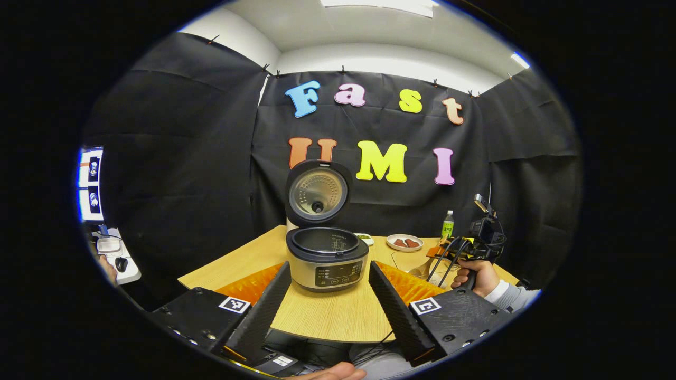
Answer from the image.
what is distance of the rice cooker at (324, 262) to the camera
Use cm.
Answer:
34 cm.
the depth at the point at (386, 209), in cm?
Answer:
108 cm.
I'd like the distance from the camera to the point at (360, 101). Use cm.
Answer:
101 cm.
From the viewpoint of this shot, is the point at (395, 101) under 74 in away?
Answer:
Yes.
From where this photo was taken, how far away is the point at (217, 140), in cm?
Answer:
71 cm.
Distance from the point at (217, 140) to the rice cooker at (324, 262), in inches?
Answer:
36 in.
